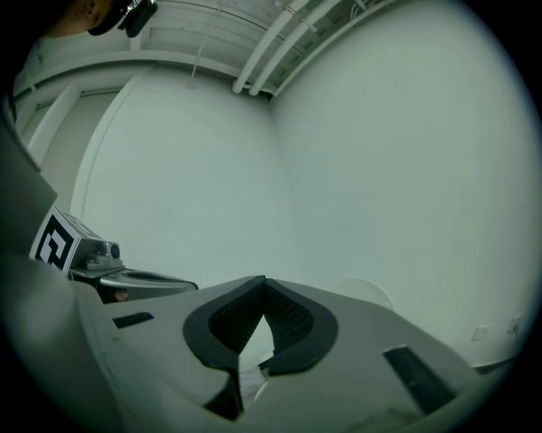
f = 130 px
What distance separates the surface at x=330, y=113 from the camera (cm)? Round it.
The camera is 66cm from the surface at x=330, y=113.

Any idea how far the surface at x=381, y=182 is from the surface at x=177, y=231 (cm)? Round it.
The distance is about 104cm.

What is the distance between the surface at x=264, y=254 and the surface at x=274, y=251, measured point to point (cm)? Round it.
About 8cm apart.

